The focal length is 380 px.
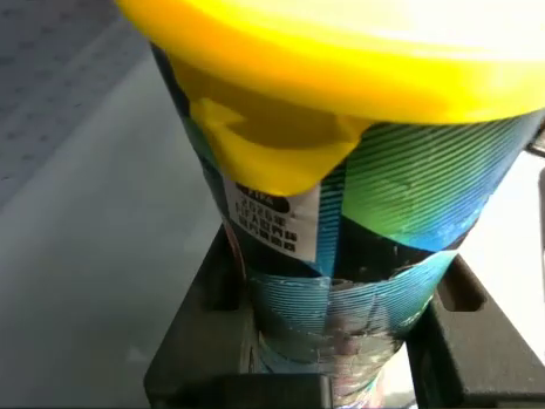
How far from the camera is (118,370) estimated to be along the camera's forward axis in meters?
0.245

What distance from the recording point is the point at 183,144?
394mm

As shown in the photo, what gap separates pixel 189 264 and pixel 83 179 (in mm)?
136

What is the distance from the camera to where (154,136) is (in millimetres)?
398

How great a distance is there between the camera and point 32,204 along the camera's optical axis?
1.077 feet

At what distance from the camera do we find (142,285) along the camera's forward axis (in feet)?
0.941

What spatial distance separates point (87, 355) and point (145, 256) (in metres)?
0.081

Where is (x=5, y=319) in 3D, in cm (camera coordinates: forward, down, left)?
(26.8, 7.8, 18.1)

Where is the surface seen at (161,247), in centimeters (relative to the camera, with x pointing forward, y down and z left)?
(30.9, 3.5, 8.8)

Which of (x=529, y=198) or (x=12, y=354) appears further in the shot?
(x=529, y=198)

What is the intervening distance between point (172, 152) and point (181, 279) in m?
0.146

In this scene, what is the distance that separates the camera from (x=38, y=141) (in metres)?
0.339

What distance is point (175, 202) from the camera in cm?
34.2

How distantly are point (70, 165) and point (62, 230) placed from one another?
0.241 ft

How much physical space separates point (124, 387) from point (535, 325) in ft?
1.386

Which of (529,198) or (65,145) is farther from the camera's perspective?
(529,198)

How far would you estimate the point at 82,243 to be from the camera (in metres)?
0.310

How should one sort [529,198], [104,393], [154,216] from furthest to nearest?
[529,198]
[154,216]
[104,393]

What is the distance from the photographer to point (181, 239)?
0.314 m

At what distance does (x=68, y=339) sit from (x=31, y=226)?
0.107 m

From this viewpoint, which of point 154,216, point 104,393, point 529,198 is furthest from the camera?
point 529,198

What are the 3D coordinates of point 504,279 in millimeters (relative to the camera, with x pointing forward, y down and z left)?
(443, 91, -281)

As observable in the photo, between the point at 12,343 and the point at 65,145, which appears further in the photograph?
the point at 65,145
